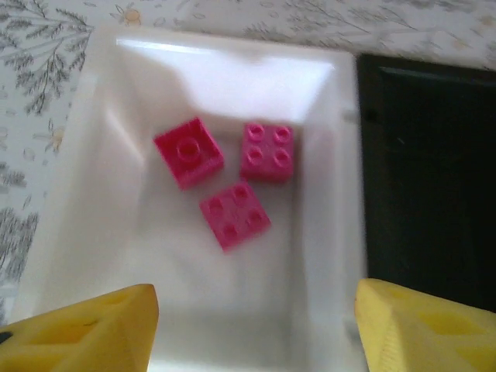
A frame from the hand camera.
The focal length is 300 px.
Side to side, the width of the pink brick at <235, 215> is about 1.2 in.
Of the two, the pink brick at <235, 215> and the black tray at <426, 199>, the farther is the black tray.
